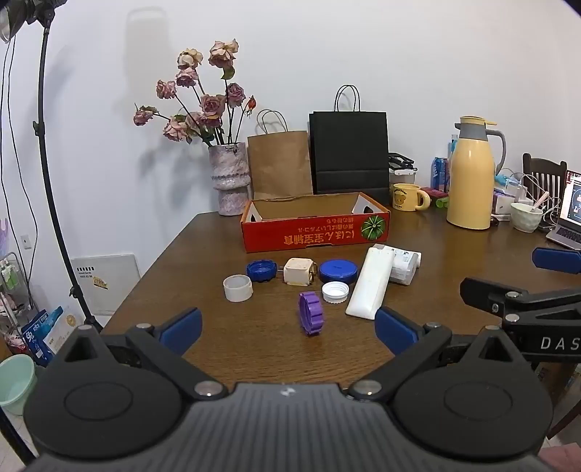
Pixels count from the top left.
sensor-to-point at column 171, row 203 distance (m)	0.994
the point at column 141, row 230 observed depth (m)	1.026
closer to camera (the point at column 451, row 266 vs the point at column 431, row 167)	point at column 451, row 266
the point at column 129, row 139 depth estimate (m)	0.886
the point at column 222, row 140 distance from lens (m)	0.820
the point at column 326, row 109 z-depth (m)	0.896
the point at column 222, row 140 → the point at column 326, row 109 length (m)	0.393
